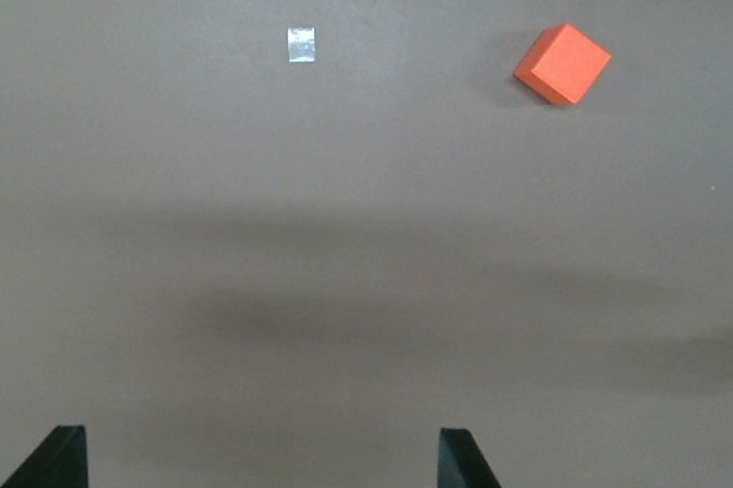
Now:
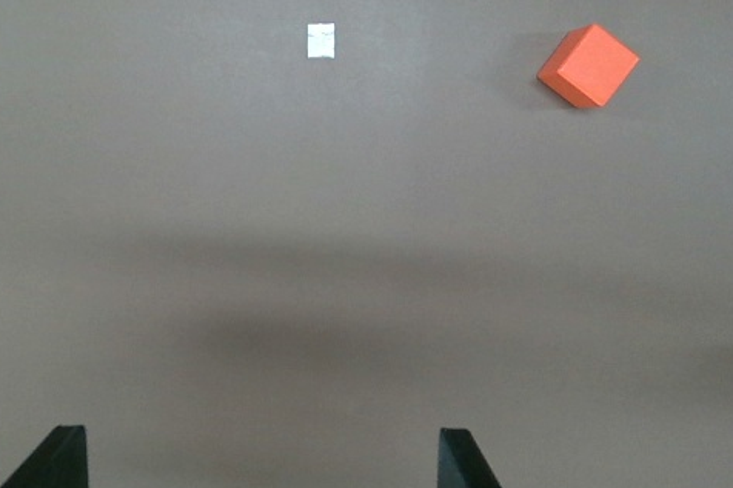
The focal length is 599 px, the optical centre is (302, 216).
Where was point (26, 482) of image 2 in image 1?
on the gripper
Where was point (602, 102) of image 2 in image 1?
[576, 99]
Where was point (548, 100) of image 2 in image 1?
[525, 97]
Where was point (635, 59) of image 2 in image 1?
[606, 57]
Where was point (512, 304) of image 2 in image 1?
[493, 294]
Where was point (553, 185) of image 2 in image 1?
[531, 179]
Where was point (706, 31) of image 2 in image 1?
[676, 26]
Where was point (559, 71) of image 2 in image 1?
[534, 70]
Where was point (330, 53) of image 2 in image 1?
[311, 56]
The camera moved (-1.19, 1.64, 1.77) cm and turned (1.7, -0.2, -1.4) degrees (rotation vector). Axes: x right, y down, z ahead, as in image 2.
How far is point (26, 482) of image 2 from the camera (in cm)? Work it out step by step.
In image 1: it moves with the camera, so can't triangulate
Depth by eye: about 12.1 cm
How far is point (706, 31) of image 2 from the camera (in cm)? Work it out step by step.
In image 1: (676, 26)
Lens distortion: small
Corrected for the turn = (676, 26) rotated by (-1.7, 0.2, 1.4) degrees = (680, 54)
Disparity in x = 680 - 706 = -26 px
Pixels from centre = 680 - 302 = 378 px
Depth = (focal length * move right - pixels from centre * move ahead) / disparity = (599 * (-1.19) - 378 * 1.77) / (-26) = (-712.81 - 669.06) / (-26) = -1381.87 / (-26) = 53.1 cm
